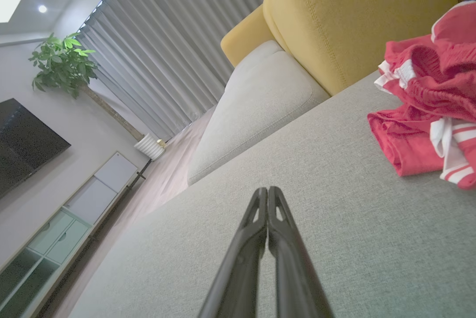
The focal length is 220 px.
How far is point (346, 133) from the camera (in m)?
0.305
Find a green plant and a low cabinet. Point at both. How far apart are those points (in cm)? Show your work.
Green plant: at (63, 61), depth ~ 257.6 cm
Low cabinet: at (72, 212), depth ~ 201.9 cm
Gap across the image ~ 189.5 cm
Depth gap = 257.6 - 201.9 = 55.7 cm
Total distance = sqrt(gap across the image**2 + depth gap**2) = sqrt(189.5**2 + 55.7**2) = 197.5 cm
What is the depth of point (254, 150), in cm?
47.3
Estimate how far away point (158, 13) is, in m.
3.075
